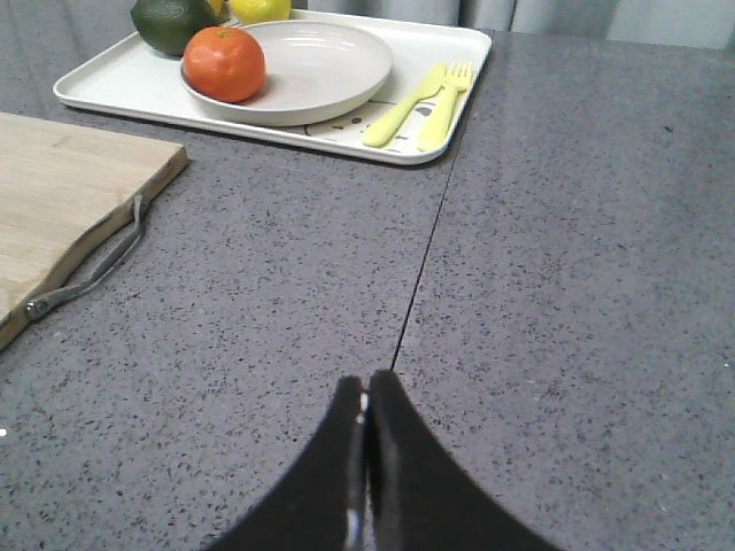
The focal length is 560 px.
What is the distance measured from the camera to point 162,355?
31.9 centimetres

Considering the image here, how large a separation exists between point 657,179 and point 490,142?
130 millimetres

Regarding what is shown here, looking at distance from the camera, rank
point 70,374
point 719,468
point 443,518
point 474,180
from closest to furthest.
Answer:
point 443,518, point 719,468, point 70,374, point 474,180

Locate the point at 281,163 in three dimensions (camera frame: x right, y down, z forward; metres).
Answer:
(-0.067, -0.080, 0.458)

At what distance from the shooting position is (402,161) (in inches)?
17.57

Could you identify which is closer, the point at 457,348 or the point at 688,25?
the point at 457,348

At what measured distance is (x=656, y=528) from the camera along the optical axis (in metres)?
0.245

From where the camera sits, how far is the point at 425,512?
0.222 ft

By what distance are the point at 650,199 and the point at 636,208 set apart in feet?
0.058

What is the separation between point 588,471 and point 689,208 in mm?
238

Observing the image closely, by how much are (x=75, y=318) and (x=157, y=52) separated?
0.378 meters

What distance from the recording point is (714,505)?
0.827ft

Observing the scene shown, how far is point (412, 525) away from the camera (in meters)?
0.065

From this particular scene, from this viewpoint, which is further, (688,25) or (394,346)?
(688,25)

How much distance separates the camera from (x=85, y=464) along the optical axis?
27.3cm

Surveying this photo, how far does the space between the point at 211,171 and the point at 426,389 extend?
25.7 cm

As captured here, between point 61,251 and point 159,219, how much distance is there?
0.225 ft

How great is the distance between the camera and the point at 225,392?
301 mm

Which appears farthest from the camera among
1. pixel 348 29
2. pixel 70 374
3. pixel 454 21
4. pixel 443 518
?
pixel 454 21

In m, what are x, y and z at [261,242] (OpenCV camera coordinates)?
(-0.070, -0.013, 0.386)

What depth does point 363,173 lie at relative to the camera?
446mm

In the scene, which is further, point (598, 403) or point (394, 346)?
point (394, 346)

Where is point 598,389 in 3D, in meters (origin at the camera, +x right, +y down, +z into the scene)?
(0.123, 0.067, 0.297)
